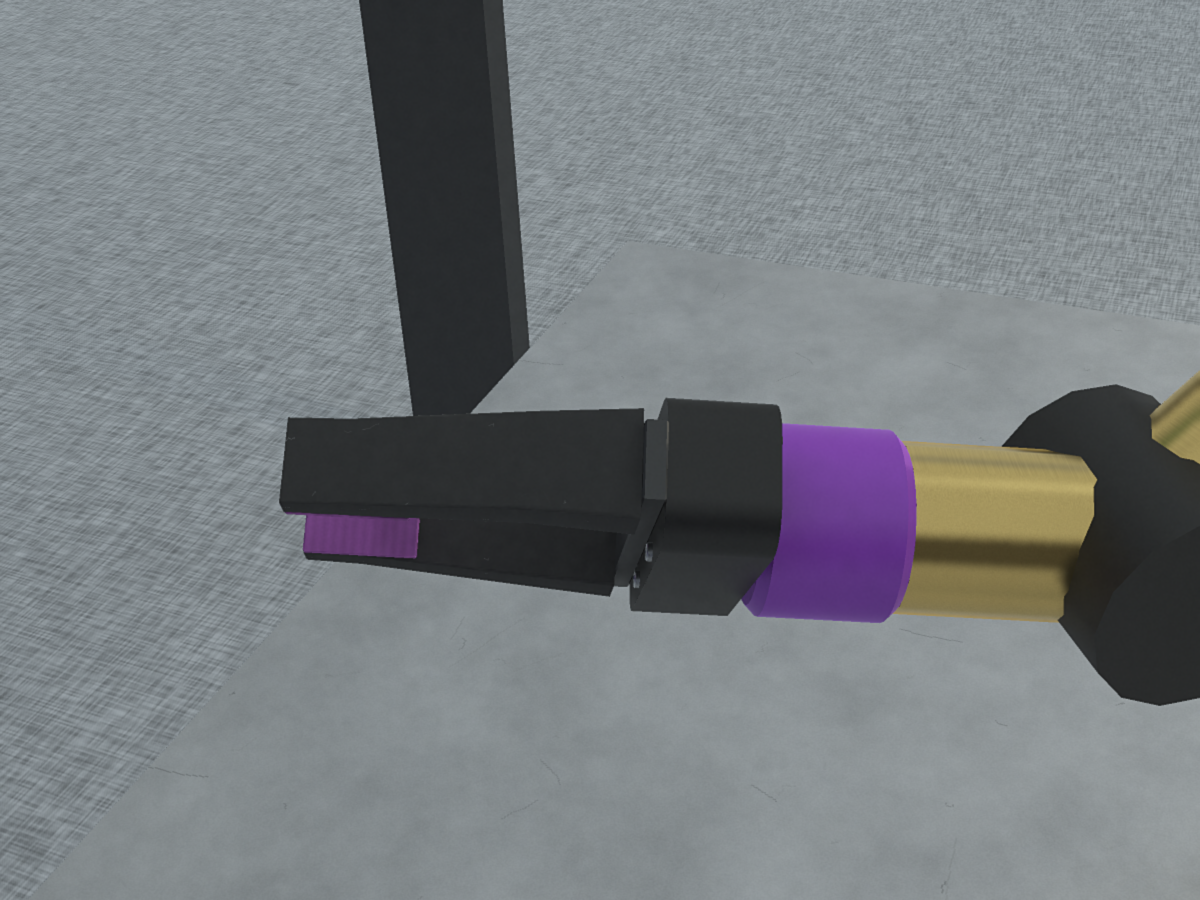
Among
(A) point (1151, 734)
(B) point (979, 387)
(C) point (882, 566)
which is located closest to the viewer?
(C) point (882, 566)

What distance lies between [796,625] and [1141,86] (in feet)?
8.844

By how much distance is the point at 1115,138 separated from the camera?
2886mm

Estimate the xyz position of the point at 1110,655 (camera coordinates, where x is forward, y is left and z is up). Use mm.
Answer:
(403, -135, -54)

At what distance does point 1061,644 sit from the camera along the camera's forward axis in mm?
723

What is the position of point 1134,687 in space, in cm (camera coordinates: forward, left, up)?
(41.2, -14.4, -6.4)

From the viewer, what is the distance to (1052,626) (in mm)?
734

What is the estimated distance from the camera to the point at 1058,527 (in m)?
0.405

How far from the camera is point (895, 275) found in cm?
245.8

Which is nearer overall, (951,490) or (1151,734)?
(951,490)

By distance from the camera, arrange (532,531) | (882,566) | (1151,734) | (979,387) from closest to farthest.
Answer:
(882,566) < (532,531) < (1151,734) < (979,387)

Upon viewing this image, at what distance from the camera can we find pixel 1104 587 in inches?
15.51

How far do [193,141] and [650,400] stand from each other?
2386 millimetres

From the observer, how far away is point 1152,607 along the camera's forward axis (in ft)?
1.302

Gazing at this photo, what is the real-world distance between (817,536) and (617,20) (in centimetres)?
336.6

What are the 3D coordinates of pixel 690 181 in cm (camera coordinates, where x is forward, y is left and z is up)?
(280.3, -16.6, 49.4)

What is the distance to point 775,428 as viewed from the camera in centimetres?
38.1

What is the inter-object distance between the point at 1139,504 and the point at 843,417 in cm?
50.0

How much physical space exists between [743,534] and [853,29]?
3.295 metres

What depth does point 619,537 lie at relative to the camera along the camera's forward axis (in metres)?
0.438

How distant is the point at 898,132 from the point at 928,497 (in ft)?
8.768

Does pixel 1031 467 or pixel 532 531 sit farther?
pixel 532 531
